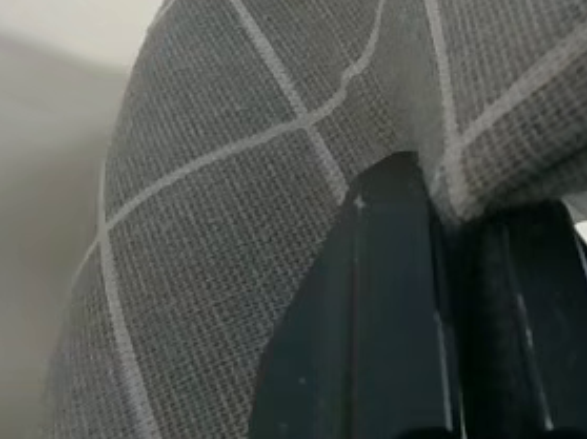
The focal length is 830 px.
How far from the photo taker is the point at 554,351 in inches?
2.47

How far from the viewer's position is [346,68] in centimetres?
11.0

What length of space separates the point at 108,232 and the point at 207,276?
22 mm

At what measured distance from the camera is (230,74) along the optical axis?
12.0 centimetres

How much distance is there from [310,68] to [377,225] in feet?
0.159

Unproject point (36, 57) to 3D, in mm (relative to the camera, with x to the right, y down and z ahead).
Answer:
(-66, -42, 215)

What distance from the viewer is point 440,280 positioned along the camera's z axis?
0.067 metres

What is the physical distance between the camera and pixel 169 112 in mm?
124

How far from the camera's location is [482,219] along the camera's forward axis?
7.4 centimetres

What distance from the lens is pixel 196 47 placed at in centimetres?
12.6

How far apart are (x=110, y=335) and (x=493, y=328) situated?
57 mm

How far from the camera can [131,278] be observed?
11.1 cm

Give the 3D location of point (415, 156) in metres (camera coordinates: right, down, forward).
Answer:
(0.012, -0.007, 0.084)

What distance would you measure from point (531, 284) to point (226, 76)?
0.067 meters

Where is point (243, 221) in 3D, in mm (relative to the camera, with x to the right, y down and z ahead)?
(-7, 0, 108)

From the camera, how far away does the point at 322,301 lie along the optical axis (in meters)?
0.068

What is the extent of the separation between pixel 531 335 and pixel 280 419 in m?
0.020
